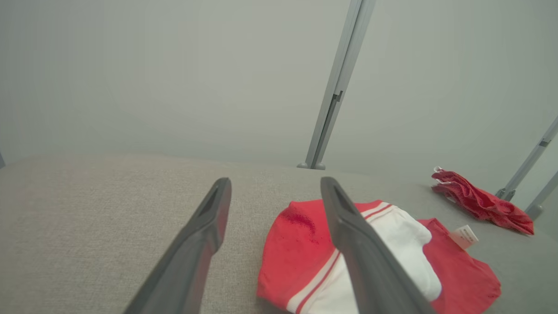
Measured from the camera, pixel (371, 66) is 69.0 centimeters away.
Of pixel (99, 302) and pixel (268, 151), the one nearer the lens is pixel (99, 302).
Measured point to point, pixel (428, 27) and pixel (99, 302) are 91.7 centimeters apart.
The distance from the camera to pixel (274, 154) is 75.3 centimeters.
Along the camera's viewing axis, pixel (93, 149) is 64.0 centimeters out.
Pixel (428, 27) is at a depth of 66.1 centimeters.
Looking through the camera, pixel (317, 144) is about 77.3 centimeters away.
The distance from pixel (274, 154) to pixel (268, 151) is 2.3 centimeters.
